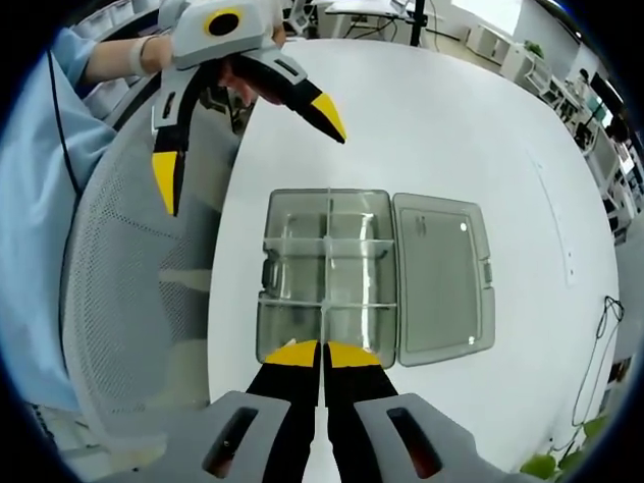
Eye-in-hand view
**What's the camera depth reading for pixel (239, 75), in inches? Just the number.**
6.3

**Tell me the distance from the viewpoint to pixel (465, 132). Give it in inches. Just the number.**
11.1

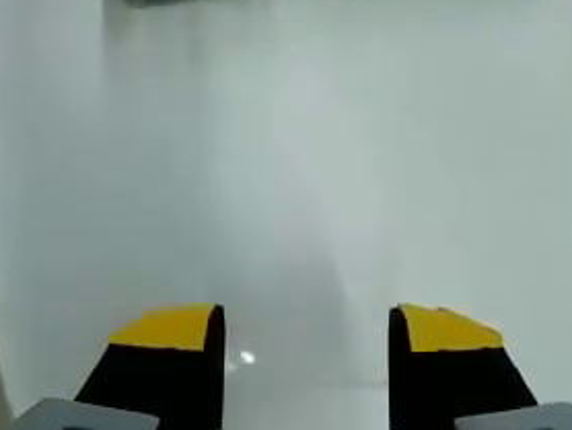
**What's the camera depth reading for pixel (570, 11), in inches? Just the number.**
7.8

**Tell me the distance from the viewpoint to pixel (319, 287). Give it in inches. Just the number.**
6.7

